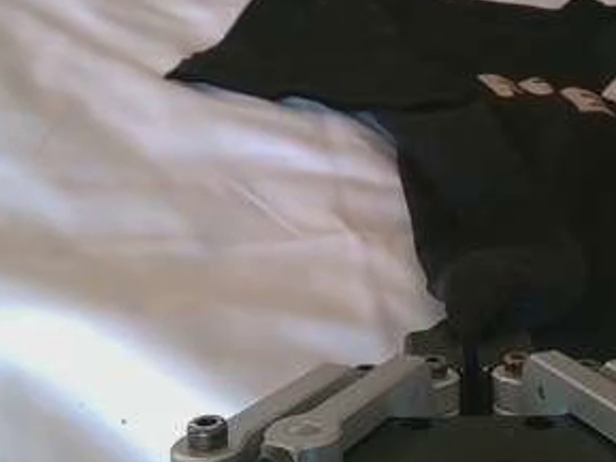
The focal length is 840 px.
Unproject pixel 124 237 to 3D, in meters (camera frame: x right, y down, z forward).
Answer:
(-0.077, 0.002, 0.375)

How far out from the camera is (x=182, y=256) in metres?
0.368

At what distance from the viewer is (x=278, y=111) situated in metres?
0.494

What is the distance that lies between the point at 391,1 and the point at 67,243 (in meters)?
0.414

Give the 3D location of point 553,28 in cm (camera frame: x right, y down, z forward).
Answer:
(21.9, -18.1, 72.0)

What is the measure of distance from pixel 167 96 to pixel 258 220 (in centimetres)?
13.3

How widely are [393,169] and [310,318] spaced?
13.9 cm

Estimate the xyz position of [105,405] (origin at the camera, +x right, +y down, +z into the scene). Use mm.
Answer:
(-67, 58, 299)

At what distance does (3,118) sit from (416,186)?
0.704ft

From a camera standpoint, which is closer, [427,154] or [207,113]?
[427,154]

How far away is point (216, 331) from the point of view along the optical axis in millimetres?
331

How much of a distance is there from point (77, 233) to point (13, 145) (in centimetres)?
8.0

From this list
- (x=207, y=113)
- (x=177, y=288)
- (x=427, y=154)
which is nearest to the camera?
(x=177, y=288)

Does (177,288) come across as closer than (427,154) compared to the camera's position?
Yes

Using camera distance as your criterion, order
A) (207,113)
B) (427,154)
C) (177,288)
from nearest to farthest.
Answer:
(177,288)
(427,154)
(207,113)

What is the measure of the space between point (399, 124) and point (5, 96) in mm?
211

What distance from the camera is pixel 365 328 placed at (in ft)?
1.115

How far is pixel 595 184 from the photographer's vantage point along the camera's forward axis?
46.5 cm

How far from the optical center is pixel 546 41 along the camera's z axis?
68.8 centimetres

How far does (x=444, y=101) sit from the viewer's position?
485 millimetres

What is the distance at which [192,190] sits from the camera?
1.357ft

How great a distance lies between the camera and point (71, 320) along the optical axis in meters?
0.327
